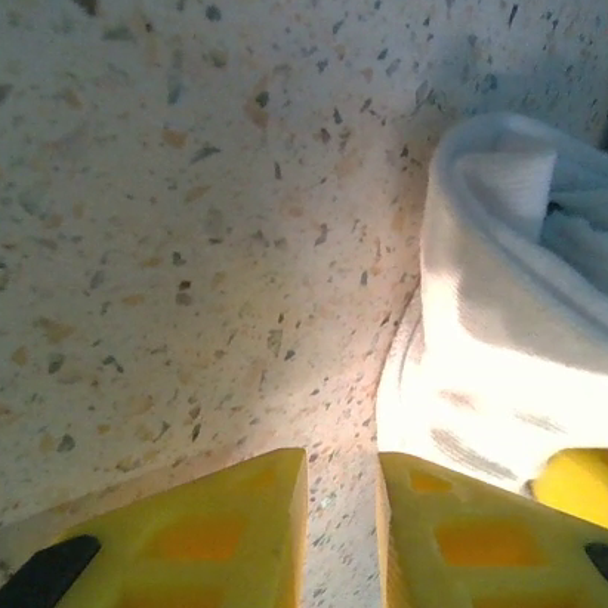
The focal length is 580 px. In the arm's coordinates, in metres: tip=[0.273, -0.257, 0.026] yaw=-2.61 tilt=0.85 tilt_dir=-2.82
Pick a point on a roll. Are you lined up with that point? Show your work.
Roll: at (570, 346)
Where the gripper would land if lowered vertically: (275, 429)
Error right in the picture ≈ 0.031 m
Error up in the picture ≈ 0.020 m
Picture right, in the arm's axes = (cos(yaw), sin(yaw)) = (cos(-2.61), sin(-2.61)) = (-0.862, -0.507)
Picture up, in the arm's axes = (-sin(yaw), cos(yaw)) = (0.507, -0.862)
Move = error right · picture right + error up · picture up = 0.031 · (-0.862, -0.507) + 0.020 · (0.507, -0.862) = (-0.017, -0.033) m
Target = tip + move = (0.273, -0.257) + (-0.017, -0.033) = (0.256, -0.290) m
Distance to move = √((-0.017)² + (-0.033)²) = 0.037 m
Lined up (within 0.02 m)? 0.037 ≥ 0.02, so no
